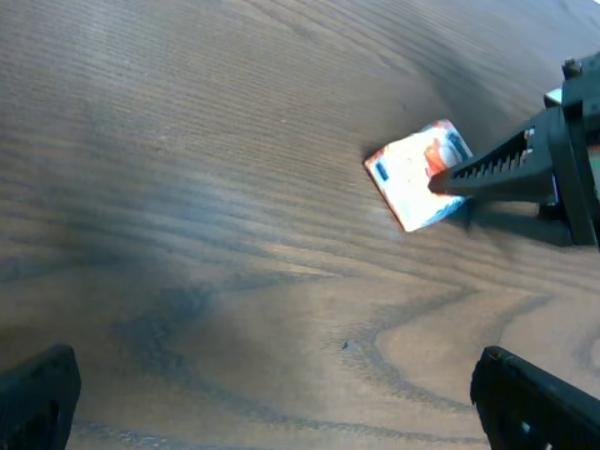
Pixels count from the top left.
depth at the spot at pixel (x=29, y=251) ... 152mm.
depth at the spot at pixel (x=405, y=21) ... 370mm.
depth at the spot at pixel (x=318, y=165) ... 248mm.
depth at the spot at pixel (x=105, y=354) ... 153mm.
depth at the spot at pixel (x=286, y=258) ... 212mm.
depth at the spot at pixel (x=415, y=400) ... 218mm.
